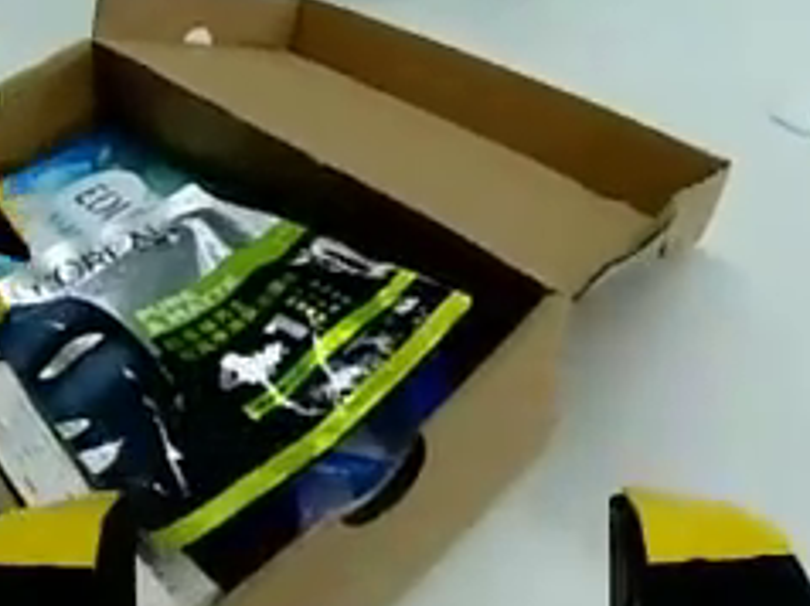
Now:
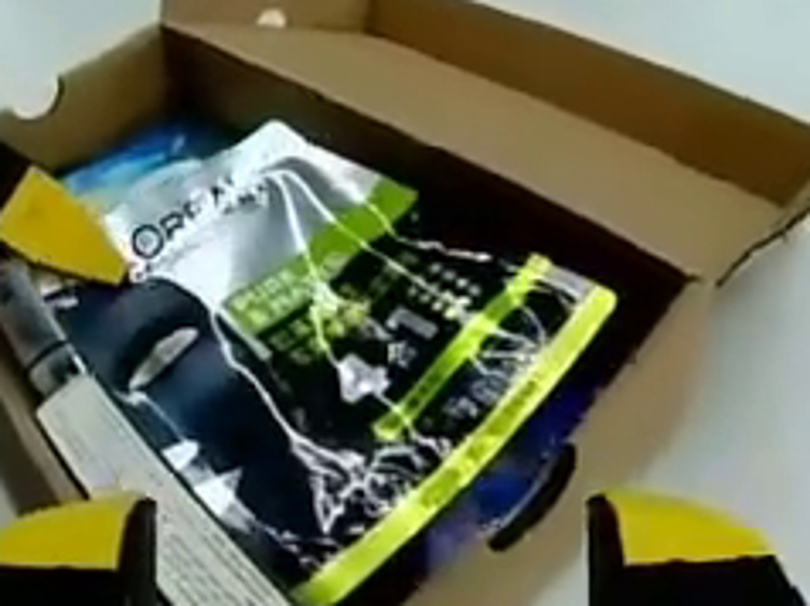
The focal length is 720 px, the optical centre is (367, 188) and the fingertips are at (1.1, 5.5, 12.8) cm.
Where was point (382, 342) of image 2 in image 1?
[261, 343]
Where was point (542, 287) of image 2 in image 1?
[406, 298]
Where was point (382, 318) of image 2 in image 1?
[263, 324]
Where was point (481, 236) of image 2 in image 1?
[363, 249]
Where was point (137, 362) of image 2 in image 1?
[48, 358]
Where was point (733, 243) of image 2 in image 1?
[593, 260]
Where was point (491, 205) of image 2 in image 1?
[375, 222]
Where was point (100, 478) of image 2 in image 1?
[15, 458]
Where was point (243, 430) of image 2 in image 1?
[130, 411]
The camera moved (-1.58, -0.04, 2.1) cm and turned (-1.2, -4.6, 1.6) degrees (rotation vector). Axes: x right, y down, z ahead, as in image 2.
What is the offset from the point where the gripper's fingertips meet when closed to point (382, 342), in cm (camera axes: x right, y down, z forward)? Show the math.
Same point in image 1: (261, 343)
Lens distortion: too large to triangulate
Depth ~ 19.6 cm
Right of the camera = (x - centre x) * depth / focal length = (382 - 367) * 19.6 / 720 = 0.4 cm
Down from the camera = (y - centre y) * depth / focal length = (342 - 188) * 19.6 / 720 = 4.2 cm
Offset = (right, down, depth) - fingertips = (0.4, 4.2, 19.6) - (1.1, 5.5, 12.8) = (-0.7, -1.3, 6.8) cm
Is that point where the fingertips would close? no
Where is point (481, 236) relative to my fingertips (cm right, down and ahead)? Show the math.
Same point in image 1: (363, 249)
Lens distortion: small
Without the rotation = (363, 249) rotated by (1.2, 4.6, -1.6) degrees = (422, 233)
Disparity in x = 422 - 481 = -59 px
Pixels from centre = 422 - 367 = 55 px
Depth = (focal length * move right - pixels from centre * move ahead) / disparity = (720 * (-1.58) - 55 * 2.1) / (-59) = (-1137.6 - 115.5) / (-59) = -1253.1 / (-59) = 21.2 cm
Right of the camera = (x - centre x) * depth / focal length = (481 - 367) * 21.2 / 720 = 3.4 cm
Down from the camera = (y - centre y) * depth / focal length = (236 - 188) * 21.2 / 720 = 1.4 cm
Offset = (right, down, depth) - fingertips = (3.4, 1.4, 21.2) - (1.1, 5.5, 12.8) = (2.3, -4.1, 8.4) cm
Is that point where the fingertips would close? no
